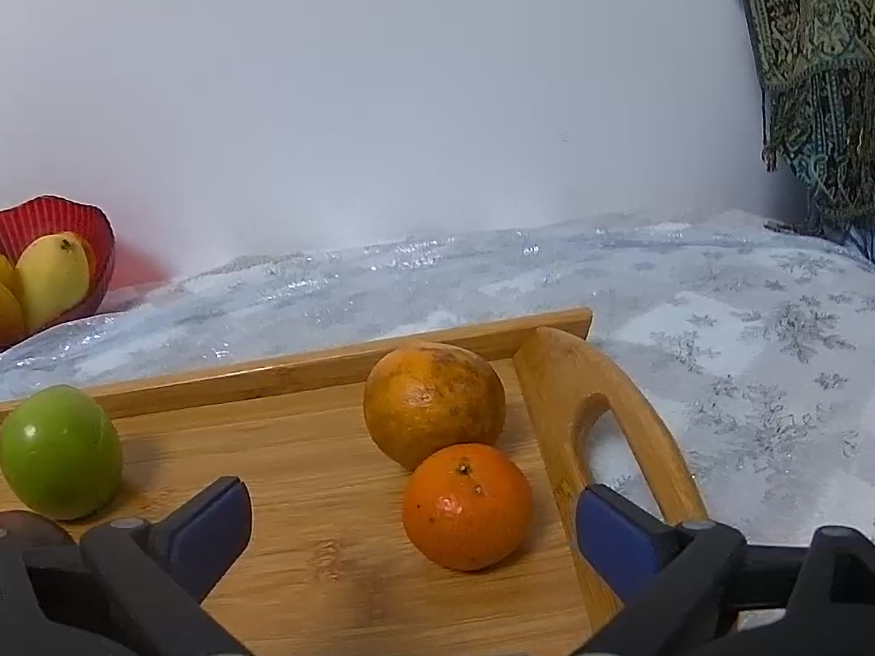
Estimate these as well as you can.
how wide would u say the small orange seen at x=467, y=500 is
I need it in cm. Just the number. 4.1
